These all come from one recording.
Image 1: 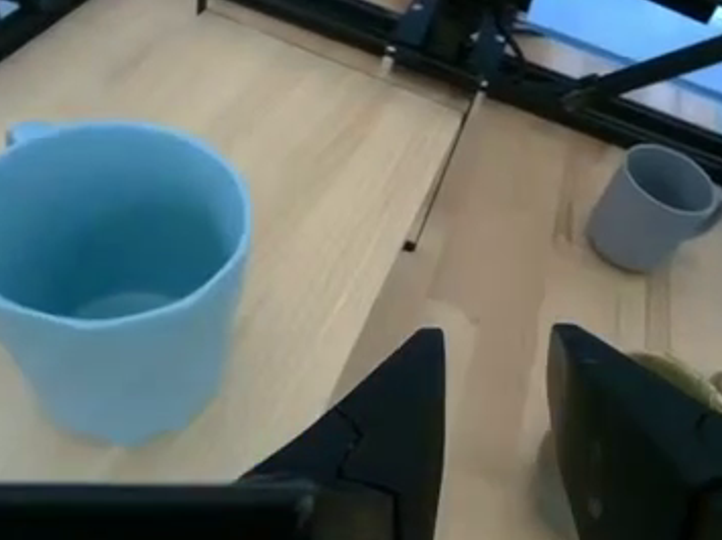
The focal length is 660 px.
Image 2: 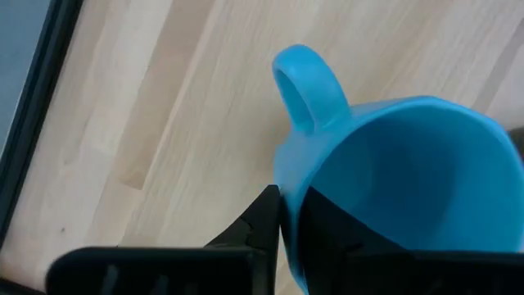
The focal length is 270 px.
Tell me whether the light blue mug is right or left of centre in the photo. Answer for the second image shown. Right.
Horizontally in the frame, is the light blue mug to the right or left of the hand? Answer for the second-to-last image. Left.
